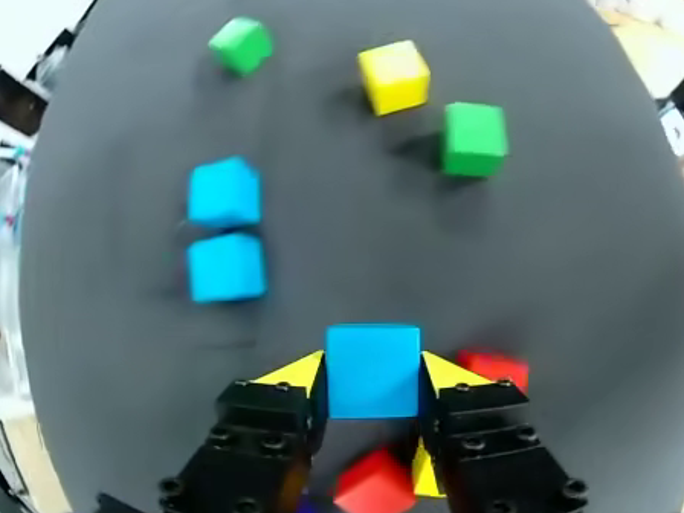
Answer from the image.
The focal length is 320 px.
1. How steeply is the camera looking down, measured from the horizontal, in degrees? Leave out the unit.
79
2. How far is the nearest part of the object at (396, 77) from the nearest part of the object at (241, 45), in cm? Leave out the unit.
8.3
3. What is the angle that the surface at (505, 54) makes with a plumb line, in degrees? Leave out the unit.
90
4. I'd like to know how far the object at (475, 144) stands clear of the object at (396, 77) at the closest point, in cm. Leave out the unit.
2.0
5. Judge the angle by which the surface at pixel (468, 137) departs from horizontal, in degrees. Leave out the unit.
0
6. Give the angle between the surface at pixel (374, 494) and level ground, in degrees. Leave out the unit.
1
